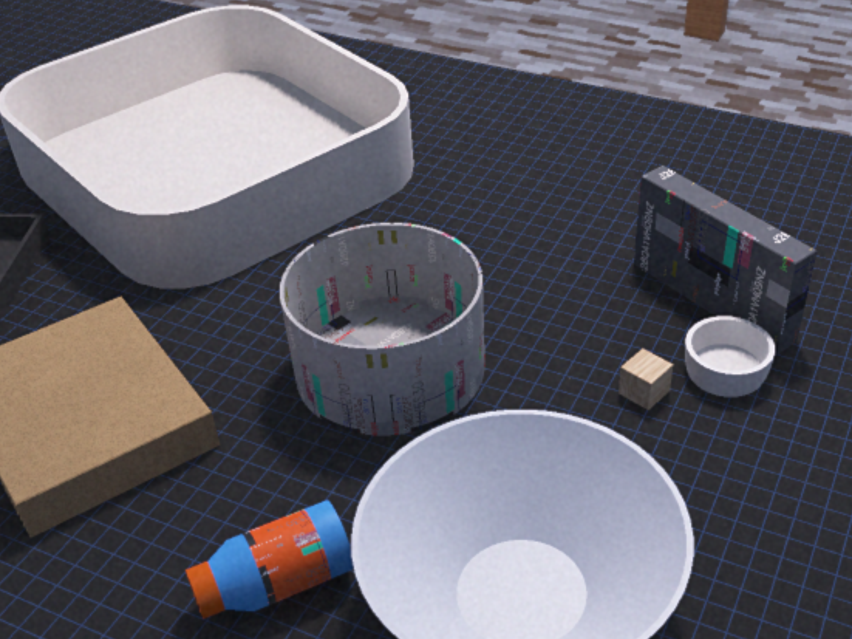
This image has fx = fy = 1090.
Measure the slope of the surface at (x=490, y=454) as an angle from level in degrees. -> About 48 deg.
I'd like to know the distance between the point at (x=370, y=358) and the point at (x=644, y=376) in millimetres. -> About 190 millimeters.
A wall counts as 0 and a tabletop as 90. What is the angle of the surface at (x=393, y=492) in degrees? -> About 39 deg.
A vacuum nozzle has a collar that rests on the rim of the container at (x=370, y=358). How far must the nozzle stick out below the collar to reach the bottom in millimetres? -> About 74 millimeters.
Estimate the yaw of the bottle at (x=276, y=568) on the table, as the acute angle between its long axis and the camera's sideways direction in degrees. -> About 25 deg.
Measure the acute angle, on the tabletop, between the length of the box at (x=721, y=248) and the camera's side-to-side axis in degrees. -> About 53 deg.
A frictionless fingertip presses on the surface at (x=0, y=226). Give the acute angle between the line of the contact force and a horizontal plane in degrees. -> About 0 deg.
